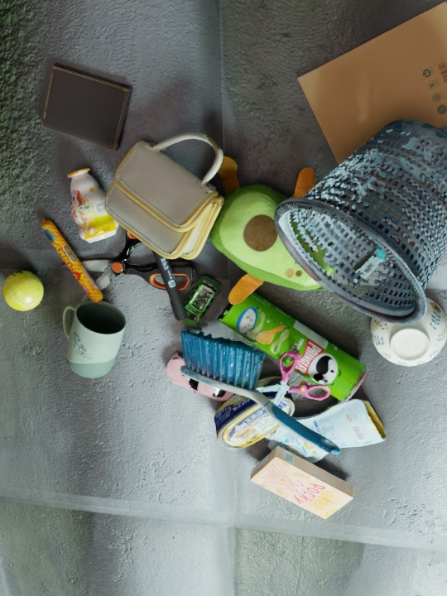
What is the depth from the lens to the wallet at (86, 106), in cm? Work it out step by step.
Edges: (46, 94), (124, 119)
True size across the line of sight ≈ 12.0 cm
Size in pixels = √((124 - 46)² + (119 - 94)²) = 82 px
Focal length ≈ 760 px
Distance from the camera = focal length × true size / size in pixels = 760 × 12.0 / 82 = 111.2 cm
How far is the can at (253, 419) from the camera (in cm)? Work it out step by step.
Edges: (215, 413), (293, 413)
True size across the line of sight ≈ 12.8 cm
Size in pixels = 293 - 215 = 78 px
Distance from the camera = focal length × true size / size in pixels = 760 × 12.8 / 78 = 124.7 cm
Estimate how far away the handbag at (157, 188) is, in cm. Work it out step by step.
Edges: (186, 133), (186, 259)
True size across the line of sight ≈ 18.0 cm
Size in pixels = 259 - 133 = 126 px
Distance from the camera = focal length × true size / size in pixels = 760 × 18.0 / 126 = 108.6 cm
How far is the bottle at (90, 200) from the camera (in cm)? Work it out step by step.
Edges: (73, 171), (102, 240)
True size across the line of sight ≈ 11.2 cm
Size in pixels = √((102 - 73)² + (240 - 171)²) = 75 px
Distance from the camera = focal length × true size / size in pixels = 760 × 11.2 / 75 = 113.5 cm
